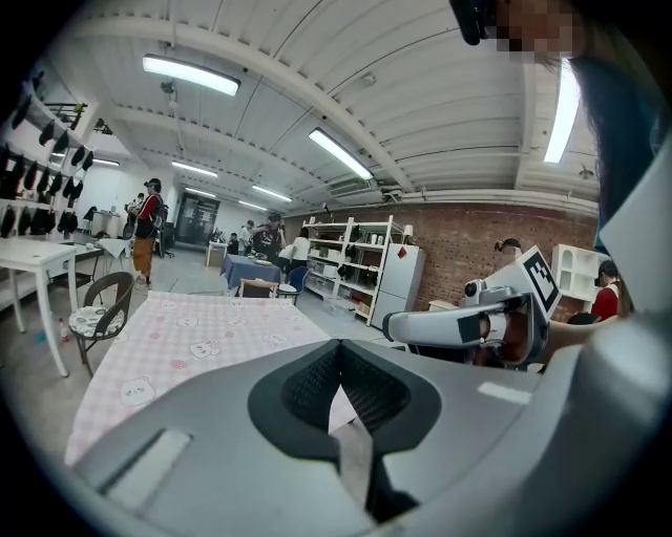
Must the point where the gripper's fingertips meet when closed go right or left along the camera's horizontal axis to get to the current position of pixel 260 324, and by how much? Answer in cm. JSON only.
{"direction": "left", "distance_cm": 32.1}

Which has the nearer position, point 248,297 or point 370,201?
point 248,297

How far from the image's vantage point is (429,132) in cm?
149.9

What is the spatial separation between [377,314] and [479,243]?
2103 millimetres

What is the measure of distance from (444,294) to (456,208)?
155.3cm

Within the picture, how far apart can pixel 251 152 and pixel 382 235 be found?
326.8 centimetres

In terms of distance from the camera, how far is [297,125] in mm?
1865

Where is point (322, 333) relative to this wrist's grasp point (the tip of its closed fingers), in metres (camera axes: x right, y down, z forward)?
(-0.076, 0.243, 0.530)

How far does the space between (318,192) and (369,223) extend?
2085 mm

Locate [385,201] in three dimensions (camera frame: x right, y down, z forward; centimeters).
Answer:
(106.7, -141.6, 338.1)

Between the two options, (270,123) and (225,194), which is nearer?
(270,123)

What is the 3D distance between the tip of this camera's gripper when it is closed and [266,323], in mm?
608

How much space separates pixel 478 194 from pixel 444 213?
728mm

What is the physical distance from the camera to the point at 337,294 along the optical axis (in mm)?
3595

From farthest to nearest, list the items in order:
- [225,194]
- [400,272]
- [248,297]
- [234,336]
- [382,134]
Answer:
1. [225,194]
2. [400,272]
3. [382,134]
4. [248,297]
5. [234,336]

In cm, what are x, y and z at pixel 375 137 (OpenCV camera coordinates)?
(52.6, -182.5, 189.6)

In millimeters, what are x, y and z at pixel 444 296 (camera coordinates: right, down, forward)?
(1835, 564, 2419)

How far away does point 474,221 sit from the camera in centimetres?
213.6

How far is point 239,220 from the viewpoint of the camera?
495.3cm

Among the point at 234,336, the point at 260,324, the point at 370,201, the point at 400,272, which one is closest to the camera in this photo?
the point at 234,336

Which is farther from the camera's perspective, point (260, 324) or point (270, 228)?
point (270, 228)

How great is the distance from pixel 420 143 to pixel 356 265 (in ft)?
7.720

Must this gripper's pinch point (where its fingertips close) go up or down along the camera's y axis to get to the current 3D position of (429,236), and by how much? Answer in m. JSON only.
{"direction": "up", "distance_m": 0.569}

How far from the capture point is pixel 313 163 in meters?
2.886

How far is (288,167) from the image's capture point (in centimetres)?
306.5

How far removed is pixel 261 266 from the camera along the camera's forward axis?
1.831 metres

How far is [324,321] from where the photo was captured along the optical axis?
2.560 metres
